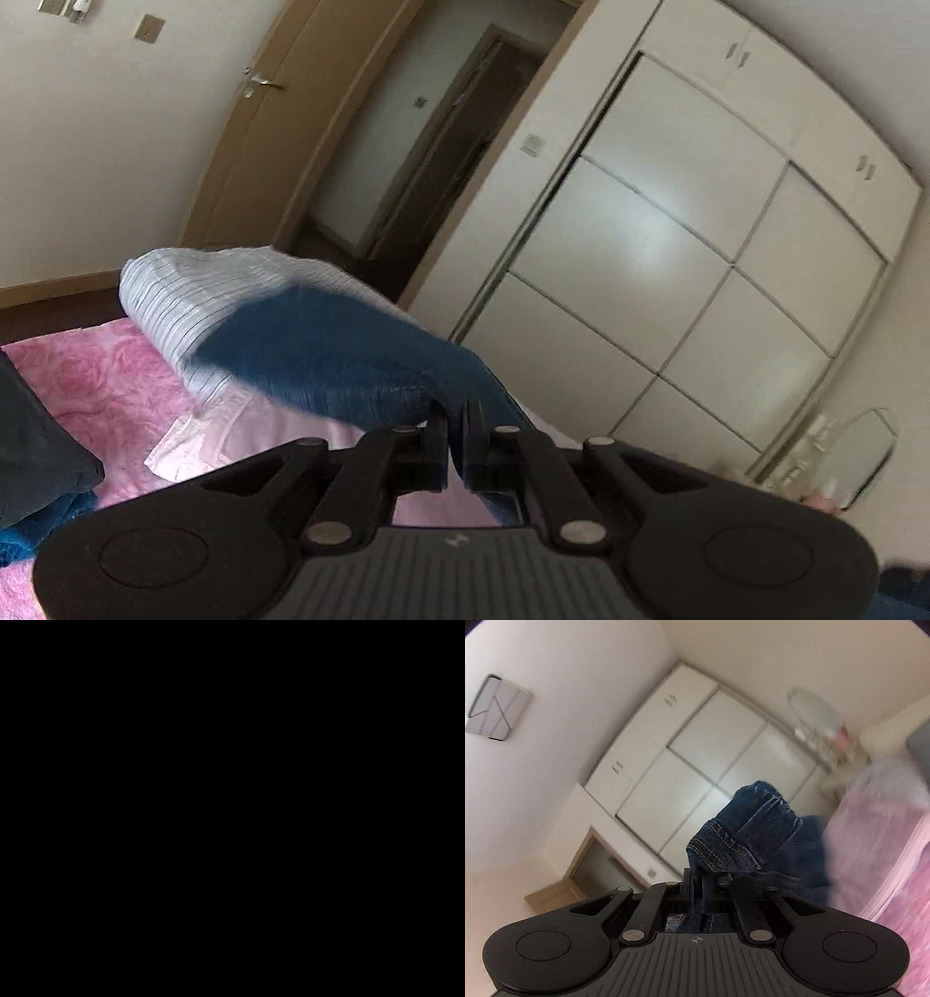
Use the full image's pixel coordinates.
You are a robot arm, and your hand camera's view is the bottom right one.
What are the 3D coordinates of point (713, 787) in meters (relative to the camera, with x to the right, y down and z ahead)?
(0.114, -0.267, 1.699)

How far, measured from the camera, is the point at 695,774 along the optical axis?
1717 mm

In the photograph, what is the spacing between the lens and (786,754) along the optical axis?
1.521 meters

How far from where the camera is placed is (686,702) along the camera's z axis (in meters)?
1.650

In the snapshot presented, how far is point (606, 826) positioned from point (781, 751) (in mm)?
1659

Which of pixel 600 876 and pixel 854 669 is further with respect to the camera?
pixel 600 876

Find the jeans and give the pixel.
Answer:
(741, 834)

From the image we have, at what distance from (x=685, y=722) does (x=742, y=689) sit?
0.566m

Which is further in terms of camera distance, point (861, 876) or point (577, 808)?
point (577, 808)

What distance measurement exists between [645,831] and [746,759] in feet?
3.424

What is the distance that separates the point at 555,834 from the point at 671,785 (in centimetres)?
149.3

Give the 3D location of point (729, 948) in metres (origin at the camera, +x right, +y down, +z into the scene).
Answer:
(0.008, 0.035, 0.052)

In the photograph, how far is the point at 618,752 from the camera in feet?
6.046

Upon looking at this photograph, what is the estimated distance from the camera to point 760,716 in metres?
1.528

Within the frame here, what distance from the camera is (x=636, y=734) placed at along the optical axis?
1786mm

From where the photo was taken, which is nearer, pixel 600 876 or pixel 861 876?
pixel 861 876

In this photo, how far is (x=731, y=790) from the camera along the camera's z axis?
1676 mm

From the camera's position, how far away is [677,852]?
5.958ft
